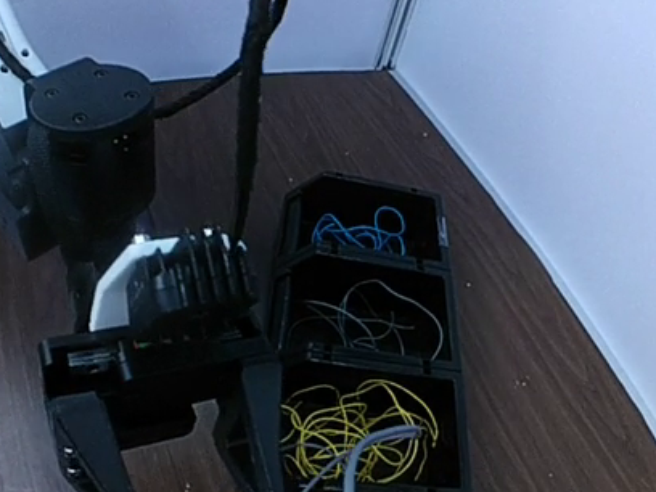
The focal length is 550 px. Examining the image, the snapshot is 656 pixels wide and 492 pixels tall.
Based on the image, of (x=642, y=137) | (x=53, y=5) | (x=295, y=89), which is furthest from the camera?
(x=295, y=89)

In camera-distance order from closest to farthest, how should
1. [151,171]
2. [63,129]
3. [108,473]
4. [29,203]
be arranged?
[108,473]
[63,129]
[151,171]
[29,203]

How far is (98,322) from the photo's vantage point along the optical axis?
0.743 feet

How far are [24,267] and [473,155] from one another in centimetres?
67.4

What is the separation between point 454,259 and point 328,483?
37.5 cm

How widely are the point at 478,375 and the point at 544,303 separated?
165 mm

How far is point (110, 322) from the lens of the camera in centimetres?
22.5

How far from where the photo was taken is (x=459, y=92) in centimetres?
87.3

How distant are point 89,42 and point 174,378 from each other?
74.7 centimetres

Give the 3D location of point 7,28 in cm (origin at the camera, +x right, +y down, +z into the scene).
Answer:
(-19.7, -13.7, 28.0)

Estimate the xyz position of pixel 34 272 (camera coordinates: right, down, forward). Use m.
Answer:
(-0.319, 0.024, 0.535)

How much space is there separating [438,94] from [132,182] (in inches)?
30.61

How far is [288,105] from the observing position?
841mm

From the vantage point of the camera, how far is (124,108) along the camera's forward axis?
0.22 meters

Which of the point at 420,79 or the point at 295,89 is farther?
the point at 420,79

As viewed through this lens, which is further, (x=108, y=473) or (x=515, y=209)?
(x=515, y=209)

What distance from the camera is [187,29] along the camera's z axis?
83.7 cm

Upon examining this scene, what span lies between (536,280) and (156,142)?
544mm

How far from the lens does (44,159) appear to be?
0.22m

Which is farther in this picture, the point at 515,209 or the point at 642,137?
the point at 515,209

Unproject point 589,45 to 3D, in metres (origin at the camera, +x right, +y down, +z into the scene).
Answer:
(0.330, -0.262, 0.614)

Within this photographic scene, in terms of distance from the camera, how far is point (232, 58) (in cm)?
91.2

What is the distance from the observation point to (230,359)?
0.23 metres
